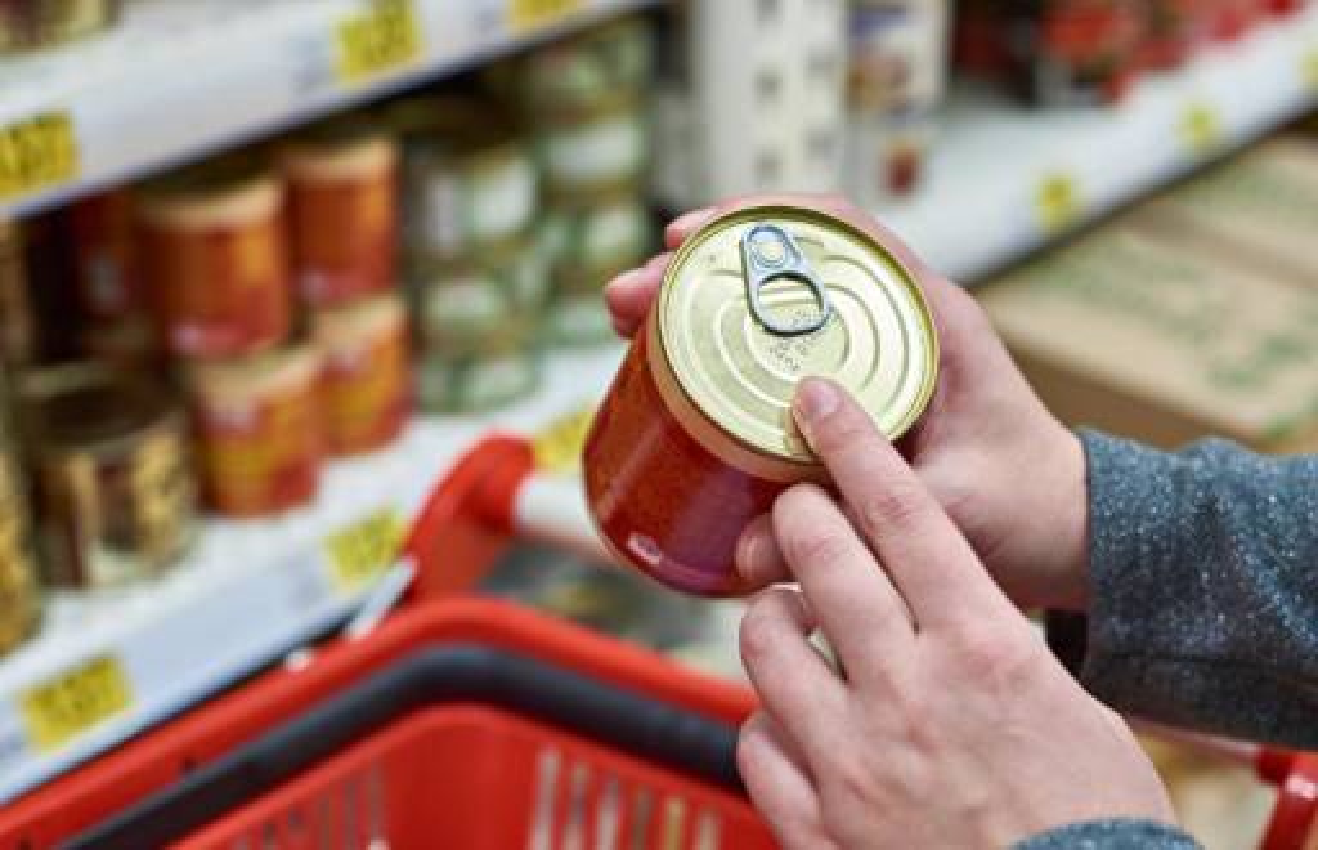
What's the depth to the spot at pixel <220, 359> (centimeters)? Somewhere near 133.1 centimeters.
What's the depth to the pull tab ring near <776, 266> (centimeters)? Somewhere near 88.8 centimeters.
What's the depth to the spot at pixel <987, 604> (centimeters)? Somewhere near 81.8 centimeters.
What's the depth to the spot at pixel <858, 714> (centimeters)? Somewhere near 81.9 centimeters.
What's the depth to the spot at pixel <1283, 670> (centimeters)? Somewhere near 97.4 centimeters.
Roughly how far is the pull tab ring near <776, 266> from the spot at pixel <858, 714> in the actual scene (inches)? My estimate is 5.6 inches.
